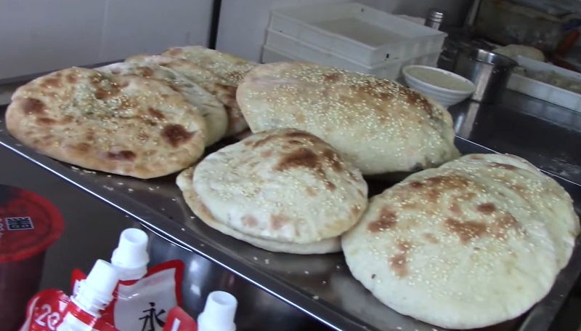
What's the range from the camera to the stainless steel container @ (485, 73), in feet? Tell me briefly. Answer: It's 5.3 ft away.
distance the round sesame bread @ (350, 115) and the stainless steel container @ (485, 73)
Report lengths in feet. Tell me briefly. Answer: Just about 2.3 ft.
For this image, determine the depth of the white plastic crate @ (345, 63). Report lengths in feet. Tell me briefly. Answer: That's 4.7 ft.
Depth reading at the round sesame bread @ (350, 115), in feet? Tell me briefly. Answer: The camera is 3.3 ft from the round sesame bread @ (350, 115).
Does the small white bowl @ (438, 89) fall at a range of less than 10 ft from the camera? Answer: yes
